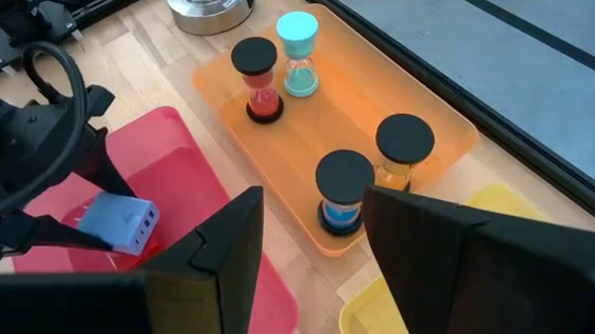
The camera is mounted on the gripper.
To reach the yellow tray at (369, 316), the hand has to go right.
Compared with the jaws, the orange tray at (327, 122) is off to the right.
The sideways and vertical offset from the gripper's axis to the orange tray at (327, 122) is 3.9cm right and 6.6cm down.
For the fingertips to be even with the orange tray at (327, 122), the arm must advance 30.2cm.
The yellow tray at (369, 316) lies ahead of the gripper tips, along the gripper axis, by 13.8cm.
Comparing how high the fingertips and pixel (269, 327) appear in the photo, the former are higher.
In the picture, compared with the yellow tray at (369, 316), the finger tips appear higher.
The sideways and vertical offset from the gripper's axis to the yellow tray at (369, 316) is 6.5cm right and 19.9cm down.
